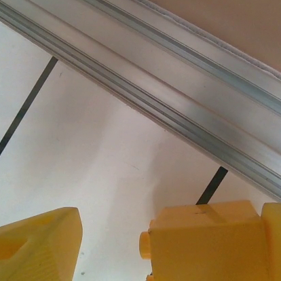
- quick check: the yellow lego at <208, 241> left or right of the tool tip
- Right
